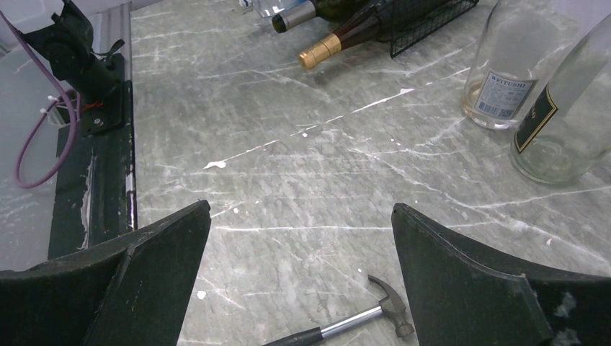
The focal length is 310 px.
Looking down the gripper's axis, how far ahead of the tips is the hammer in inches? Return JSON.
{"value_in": 0.6}
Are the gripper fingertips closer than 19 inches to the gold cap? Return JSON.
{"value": true}
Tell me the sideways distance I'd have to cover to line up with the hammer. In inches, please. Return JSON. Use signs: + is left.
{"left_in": -3.4}
